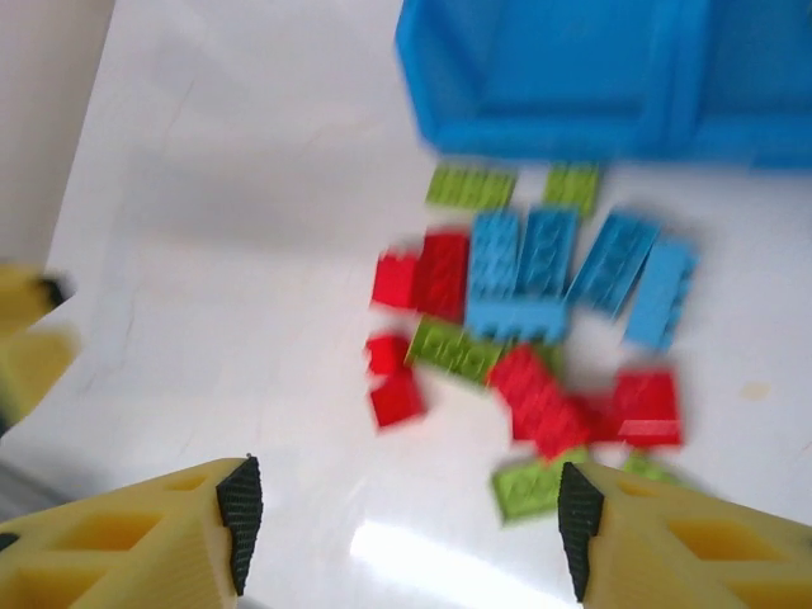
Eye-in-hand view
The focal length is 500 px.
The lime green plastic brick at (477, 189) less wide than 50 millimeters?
yep

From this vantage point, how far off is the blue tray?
roughly 375 millimeters

